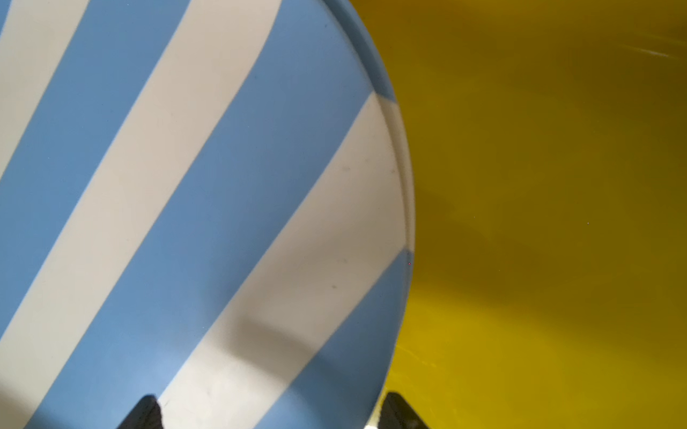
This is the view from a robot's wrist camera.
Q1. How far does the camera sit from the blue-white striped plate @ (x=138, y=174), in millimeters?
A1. 108 mm.

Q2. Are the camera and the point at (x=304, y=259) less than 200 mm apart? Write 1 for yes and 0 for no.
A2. 1

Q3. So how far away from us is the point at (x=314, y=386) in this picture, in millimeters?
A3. 103 mm.

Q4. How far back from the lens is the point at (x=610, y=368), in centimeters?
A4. 13.9 cm.

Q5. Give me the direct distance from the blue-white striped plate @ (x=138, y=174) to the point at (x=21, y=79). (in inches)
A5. 2.4 in.

